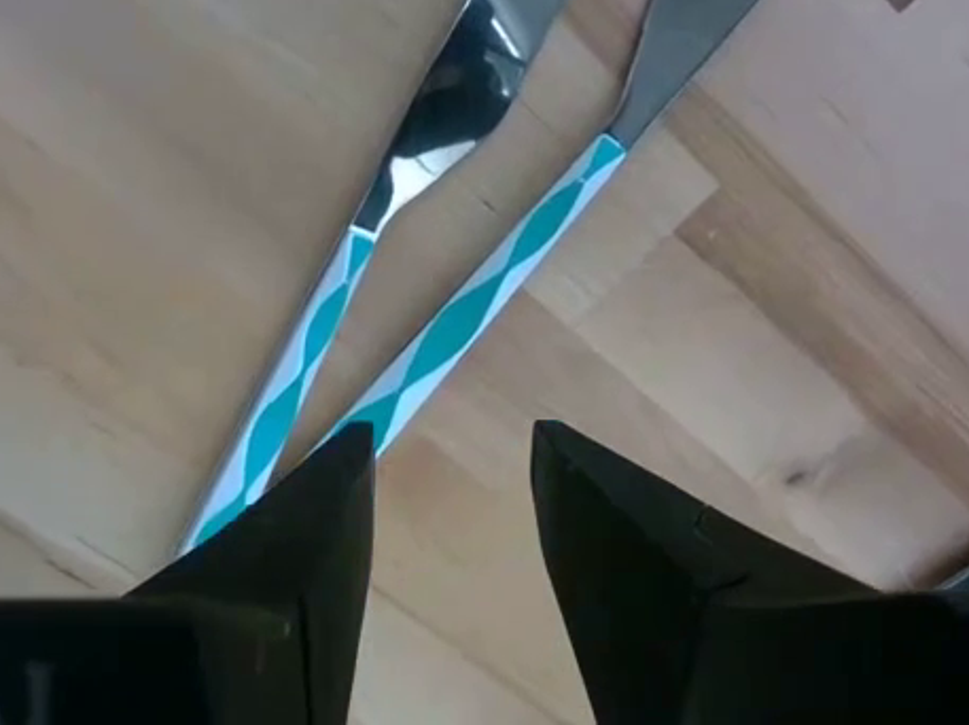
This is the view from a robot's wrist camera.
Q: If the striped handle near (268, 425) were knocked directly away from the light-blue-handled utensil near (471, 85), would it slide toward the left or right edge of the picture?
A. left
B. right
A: A
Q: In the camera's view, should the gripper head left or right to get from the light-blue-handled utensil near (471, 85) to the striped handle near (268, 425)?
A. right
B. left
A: B
